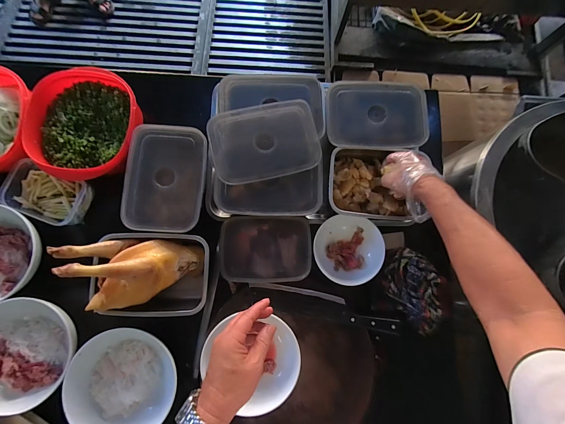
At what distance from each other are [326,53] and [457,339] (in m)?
1.396

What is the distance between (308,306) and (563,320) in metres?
0.379

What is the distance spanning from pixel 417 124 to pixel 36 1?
1805mm

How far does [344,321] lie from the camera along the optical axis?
0.564 meters

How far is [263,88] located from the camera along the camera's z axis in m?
0.586

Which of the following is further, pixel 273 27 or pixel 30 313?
pixel 273 27

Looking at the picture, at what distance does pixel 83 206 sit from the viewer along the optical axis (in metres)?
0.594

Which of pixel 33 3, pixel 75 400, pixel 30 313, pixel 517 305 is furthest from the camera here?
pixel 33 3

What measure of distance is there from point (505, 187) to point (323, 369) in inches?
22.62

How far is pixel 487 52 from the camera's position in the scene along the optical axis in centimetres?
137.8

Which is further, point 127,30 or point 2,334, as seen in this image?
point 127,30

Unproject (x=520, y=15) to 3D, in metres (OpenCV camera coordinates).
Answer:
(1.167, -0.968, 1.363)

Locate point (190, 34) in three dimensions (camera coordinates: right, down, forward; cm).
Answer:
(-46.9, -90.7, 141.5)

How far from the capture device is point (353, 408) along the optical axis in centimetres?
53.1

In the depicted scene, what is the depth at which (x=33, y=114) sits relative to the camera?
1.827ft

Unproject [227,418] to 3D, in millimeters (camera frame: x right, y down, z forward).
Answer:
(-67, 249, 336)

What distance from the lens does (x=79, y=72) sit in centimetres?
58.4

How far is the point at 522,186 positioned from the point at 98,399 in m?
0.962

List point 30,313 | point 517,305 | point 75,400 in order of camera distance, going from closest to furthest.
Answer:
1. point 517,305
2. point 75,400
3. point 30,313

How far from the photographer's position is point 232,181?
0.536 metres

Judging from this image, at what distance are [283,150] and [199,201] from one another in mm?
196

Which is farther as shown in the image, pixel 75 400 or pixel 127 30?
pixel 127 30

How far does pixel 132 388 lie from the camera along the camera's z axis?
0.523 metres
